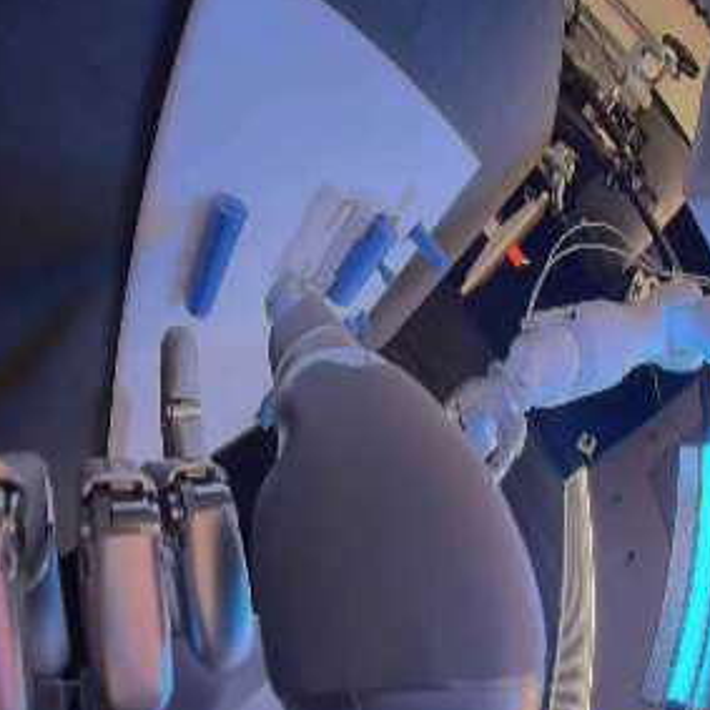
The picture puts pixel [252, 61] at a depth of 9.8 centimeters.
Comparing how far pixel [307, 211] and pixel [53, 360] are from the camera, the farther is pixel [307, 211].
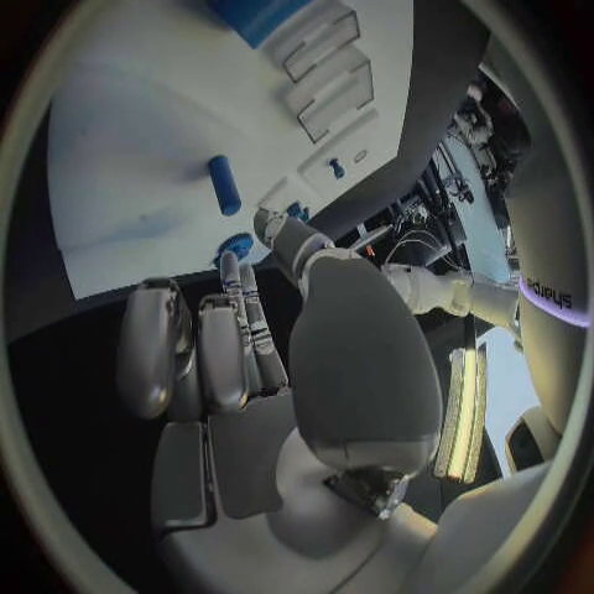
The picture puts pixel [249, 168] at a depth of 14.1 centimeters.
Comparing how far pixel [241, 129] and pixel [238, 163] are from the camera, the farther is pixel [238, 163].
